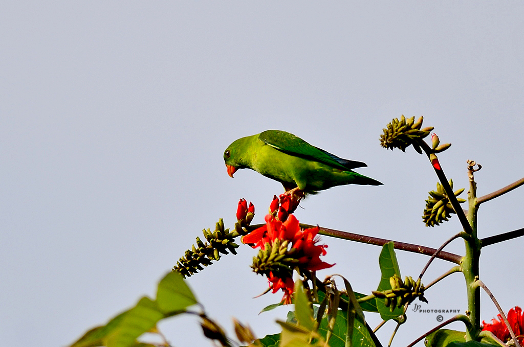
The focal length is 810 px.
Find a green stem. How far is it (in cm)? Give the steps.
Pixel: (472, 260)
Edge pixels: (471, 160), (474, 339)
Size in the image = sqrt((474 - 471)^2 + (339 - 160)^2) = 179 px
Actual size ≈ 15.8 cm
Depth = focal length * actual size / size in the image = 810 * 15.8 / 179 = 71.5 cm
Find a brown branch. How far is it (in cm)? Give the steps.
Pixel: (385, 241)
Edge pixels: (302, 224), (460, 258)
Size in the image = sqrt((460 - 302)^2 + (258 - 224)^2) = 162 px
Actual size ≈ 14.5 cm
Depth = focal length * actual size / size in the image = 810 * 14.5 / 162 = 72.5 cm
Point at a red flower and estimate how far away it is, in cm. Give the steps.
Pixel: (296, 244)
Edge pixels: (275, 196), (290, 302)
Size in the image = sqrt((290 - 275)^2 + (302 - 196)^2) = 107 px
Actual size ≈ 8.2 cm
Depth = focal length * actual size / size in the image = 810 * 8.2 / 107 = 62.1 cm
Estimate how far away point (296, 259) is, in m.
0.588
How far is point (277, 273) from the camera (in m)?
0.585
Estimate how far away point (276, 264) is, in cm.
57.8
